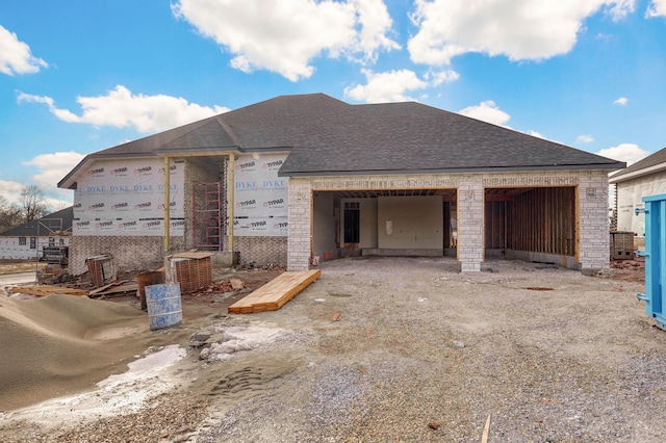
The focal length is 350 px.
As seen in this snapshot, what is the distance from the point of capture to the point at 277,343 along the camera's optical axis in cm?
539

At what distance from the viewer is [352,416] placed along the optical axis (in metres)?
3.28

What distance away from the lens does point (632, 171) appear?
23.6 meters

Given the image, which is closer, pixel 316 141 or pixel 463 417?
pixel 463 417

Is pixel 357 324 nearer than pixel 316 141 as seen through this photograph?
Yes

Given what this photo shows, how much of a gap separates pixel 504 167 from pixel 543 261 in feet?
19.7

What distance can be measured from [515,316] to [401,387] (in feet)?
12.9

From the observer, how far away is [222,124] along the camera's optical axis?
1805cm

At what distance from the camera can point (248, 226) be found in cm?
1647

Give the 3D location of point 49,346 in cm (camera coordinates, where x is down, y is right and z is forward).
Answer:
(178, -402, 491)

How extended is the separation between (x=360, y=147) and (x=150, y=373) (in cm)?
1224

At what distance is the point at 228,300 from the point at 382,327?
4851mm

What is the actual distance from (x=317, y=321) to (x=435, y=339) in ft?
7.35

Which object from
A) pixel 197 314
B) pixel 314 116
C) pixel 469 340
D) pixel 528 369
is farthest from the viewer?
pixel 314 116

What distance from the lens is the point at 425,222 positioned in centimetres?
2005

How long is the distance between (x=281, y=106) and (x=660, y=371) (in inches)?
790

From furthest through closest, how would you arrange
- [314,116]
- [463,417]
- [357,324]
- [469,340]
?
1. [314,116]
2. [357,324]
3. [469,340]
4. [463,417]

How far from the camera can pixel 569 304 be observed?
7398 mm

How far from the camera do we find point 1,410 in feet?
12.1

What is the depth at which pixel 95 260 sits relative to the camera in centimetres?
1298

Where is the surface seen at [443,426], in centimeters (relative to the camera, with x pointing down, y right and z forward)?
(183, 98, 307)

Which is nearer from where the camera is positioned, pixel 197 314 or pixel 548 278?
pixel 197 314

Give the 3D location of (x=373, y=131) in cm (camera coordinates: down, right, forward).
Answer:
(-437, 194, 1678)
